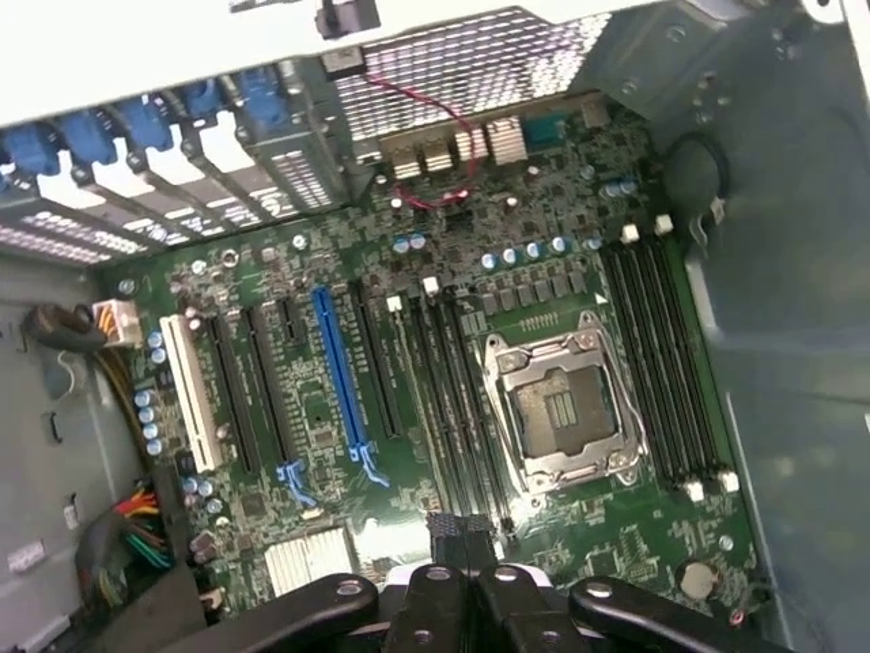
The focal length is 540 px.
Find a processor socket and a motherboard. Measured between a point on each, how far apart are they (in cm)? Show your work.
Processor socket: at (572, 429), depth ≈ 30.4 cm
Motherboard: at (367, 367), depth ≈ 29.7 cm
Gap in the image plane ≈ 12.1 cm
Depth gap = 30.4 − 29.7 = 0.7 cm
Straight-line distance = √(gap in the image plane² + depth gap²) = √(12.1² + 0.7²) = 12.1 cm
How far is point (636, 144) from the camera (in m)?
0.314
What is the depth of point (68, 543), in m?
0.232
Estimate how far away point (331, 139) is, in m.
0.247
